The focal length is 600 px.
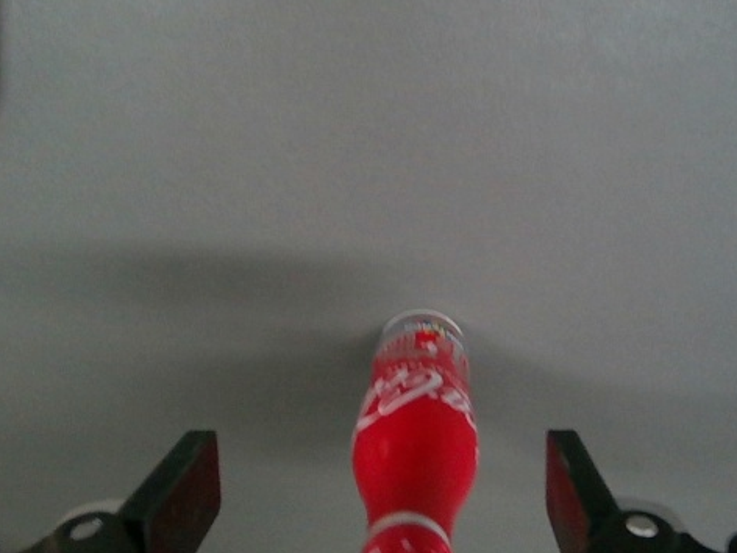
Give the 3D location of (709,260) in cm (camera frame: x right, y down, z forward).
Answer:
(18.4, -0.9, 31.0)

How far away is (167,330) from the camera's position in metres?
0.349

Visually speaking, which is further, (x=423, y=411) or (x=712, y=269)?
(x=712, y=269)

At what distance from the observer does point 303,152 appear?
12.50 inches

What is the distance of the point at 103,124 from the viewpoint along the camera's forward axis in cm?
32.4

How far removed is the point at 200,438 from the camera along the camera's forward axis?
142 millimetres

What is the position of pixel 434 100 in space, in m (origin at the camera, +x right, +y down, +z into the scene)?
(0.034, -0.091, 0.305)

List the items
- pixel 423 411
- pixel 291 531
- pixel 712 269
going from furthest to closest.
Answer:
1. pixel 291 531
2. pixel 712 269
3. pixel 423 411

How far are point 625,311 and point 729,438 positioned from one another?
9.9 cm

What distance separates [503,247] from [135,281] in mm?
204

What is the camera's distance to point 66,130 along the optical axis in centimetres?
32.6

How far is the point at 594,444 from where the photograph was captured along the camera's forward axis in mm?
342

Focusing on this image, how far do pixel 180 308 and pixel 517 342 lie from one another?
18.9 centimetres

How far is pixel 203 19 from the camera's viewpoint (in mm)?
305

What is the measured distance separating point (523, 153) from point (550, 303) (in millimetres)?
83

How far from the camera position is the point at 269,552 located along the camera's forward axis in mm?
379

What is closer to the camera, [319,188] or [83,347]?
[319,188]

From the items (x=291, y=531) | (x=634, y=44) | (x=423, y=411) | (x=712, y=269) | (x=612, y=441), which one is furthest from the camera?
(x=291, y=531)

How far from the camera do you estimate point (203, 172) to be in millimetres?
325

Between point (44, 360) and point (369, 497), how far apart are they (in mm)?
252

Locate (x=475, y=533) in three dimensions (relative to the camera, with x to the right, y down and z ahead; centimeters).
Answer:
(6.4, 15.2, 36.1)

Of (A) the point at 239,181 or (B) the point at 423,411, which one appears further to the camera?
(A) the point at 239,181

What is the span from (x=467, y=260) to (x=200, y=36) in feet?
0.595
